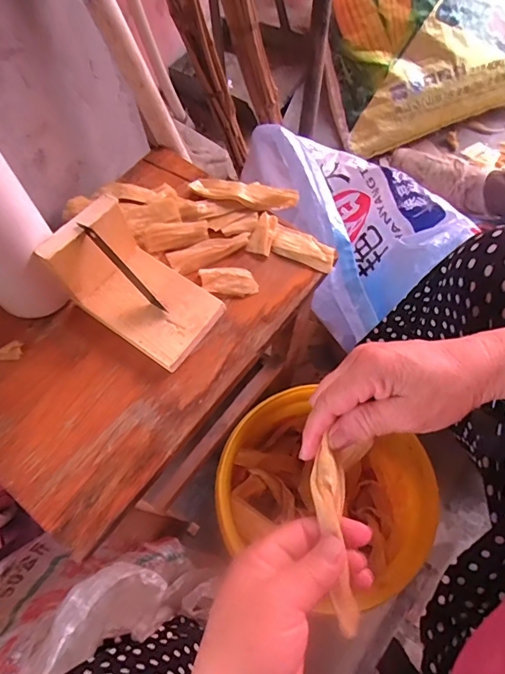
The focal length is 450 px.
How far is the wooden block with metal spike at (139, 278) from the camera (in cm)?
37.3
